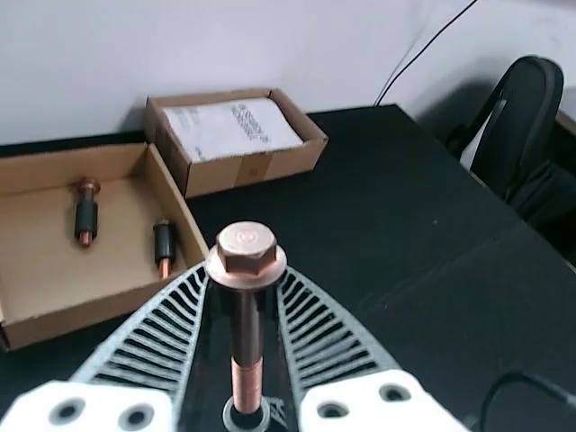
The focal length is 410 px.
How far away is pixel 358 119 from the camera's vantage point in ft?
2.449

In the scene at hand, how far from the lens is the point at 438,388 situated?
0.405 metres

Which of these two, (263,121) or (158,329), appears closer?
(158,329)

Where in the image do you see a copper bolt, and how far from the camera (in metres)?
[245, 334], 0.127 metres

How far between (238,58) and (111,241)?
0.929 ft

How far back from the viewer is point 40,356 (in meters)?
0.299

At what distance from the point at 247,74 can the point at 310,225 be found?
223mm

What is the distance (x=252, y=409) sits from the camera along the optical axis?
16.4 cm

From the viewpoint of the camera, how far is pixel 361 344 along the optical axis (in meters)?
0.090

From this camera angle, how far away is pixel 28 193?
0.394 meters

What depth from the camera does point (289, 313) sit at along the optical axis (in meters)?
0.101

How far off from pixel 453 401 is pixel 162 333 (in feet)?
1.303

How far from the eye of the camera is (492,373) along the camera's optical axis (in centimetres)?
44.6

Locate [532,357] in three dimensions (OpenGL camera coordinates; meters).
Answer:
(0.298, -0.177, -0.484)

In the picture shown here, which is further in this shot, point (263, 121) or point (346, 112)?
point (346, 112)

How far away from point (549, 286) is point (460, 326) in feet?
0.734

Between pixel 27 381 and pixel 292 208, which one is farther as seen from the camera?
pixel 292 208

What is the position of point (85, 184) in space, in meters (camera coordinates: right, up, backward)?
(-0.194, 0.023, -0.410)
